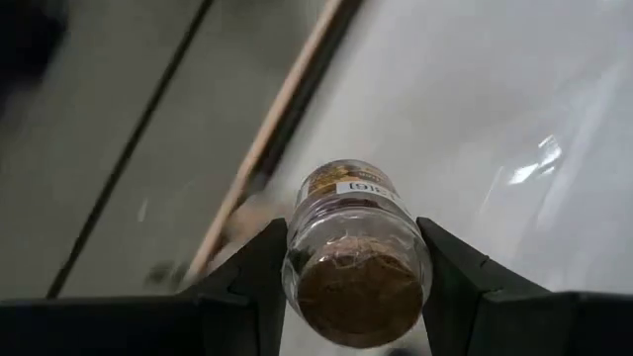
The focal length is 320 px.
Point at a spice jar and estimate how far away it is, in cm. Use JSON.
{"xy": [357, 273], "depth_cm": 6.9}
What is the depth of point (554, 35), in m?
0.292
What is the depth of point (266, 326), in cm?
7.4
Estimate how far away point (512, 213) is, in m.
0.276
